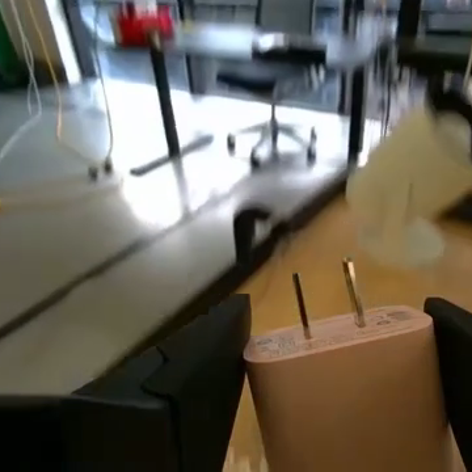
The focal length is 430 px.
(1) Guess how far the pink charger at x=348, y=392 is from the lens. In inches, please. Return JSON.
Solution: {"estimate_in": 3.3}
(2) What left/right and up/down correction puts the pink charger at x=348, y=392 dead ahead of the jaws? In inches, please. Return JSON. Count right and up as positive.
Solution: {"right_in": 0.0, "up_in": -0.1}
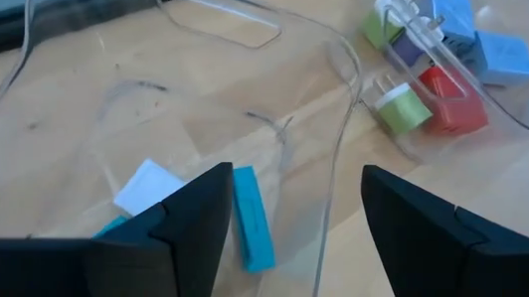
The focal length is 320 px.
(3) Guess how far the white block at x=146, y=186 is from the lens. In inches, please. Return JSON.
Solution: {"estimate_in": 8.9}
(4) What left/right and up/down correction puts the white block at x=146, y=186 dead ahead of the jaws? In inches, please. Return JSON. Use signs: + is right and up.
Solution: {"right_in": -3.7, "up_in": -2.5}
